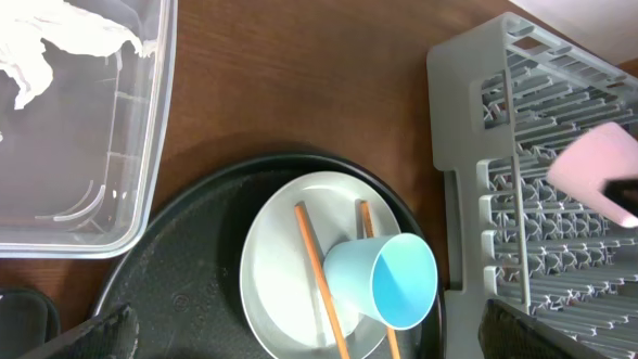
[INFO] the light-blue cup depth from viewpoint: 0.319 m
